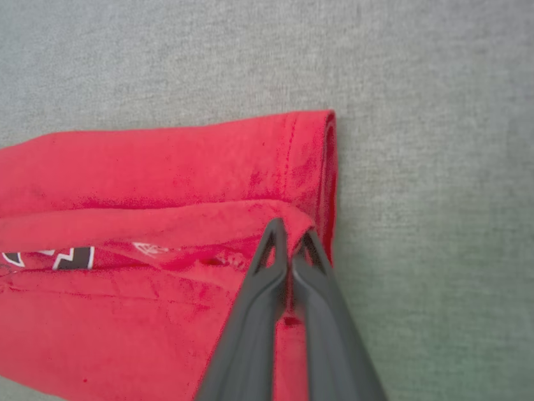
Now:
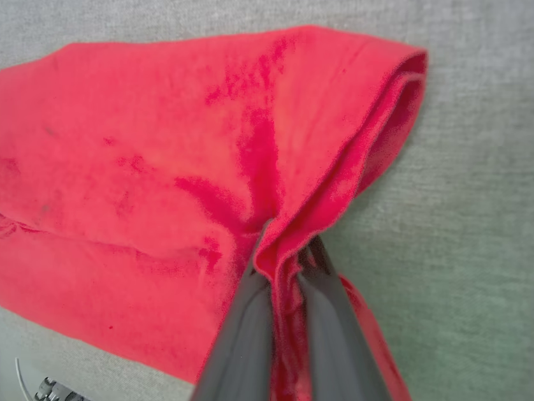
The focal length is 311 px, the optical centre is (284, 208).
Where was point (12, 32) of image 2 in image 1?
[18, 121]
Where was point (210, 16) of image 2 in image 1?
[178, 114]
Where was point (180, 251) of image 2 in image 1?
[149, 304]
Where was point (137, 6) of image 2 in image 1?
[123, 106]
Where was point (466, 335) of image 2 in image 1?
[385, 364]
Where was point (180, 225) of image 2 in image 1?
[149, 281]
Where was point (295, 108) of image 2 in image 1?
[238, 184]
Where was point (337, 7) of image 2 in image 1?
[270, 109]
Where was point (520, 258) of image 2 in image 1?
[418, 295]
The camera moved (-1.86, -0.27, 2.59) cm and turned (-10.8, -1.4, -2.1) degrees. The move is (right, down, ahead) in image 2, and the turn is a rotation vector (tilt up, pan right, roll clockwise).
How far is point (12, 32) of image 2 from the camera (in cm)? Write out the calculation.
In image 1: (18, 121)
Lens distortion: too large to triangulate
Depth by eye ≈ 17.4 cm
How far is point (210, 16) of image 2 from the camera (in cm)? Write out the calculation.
In image 1: (178, 114)
Lens distortion: small
Without the rotation = (178, 114) rotated by (10.8, 1.4, 2.1) degrees = (183, 42)
Disparity in x = 183 - 210 = -27 px
Pixels from centre = 183 - 284 = -101 px
Depth = (focal length · move right - pixels from centre · move ahead) / disparity = (311 · (-1.86) - (-101) · 2.59) / (-27) = (-578.46 - (-261.59)) / (-27) = -316.87 / (-27) = 11.7 cm
